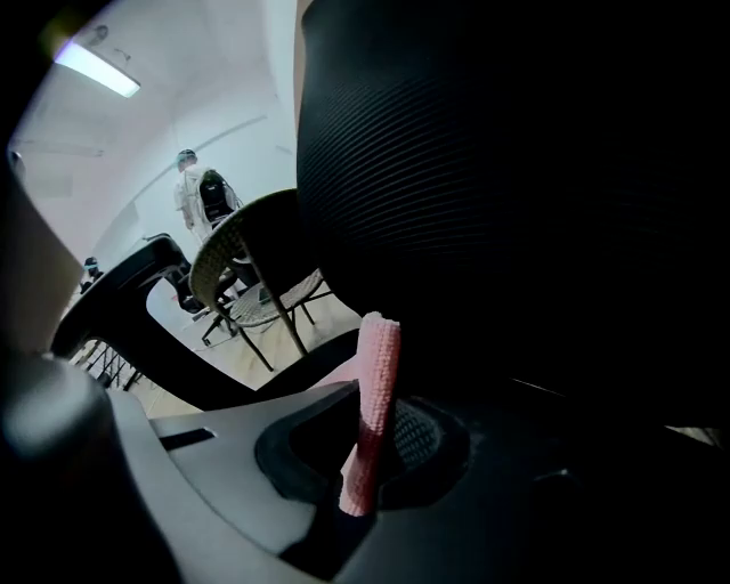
depth of the surface at <264, 186>
[cm] Round it. Digits only. -> 192
For this image, determine the depth of the surface at <378, 412>. [cm] Round it. Digits only. -> 9
The surface at <244, 318> is how far from the camera, in cm? Round it. Digits only. -> 52
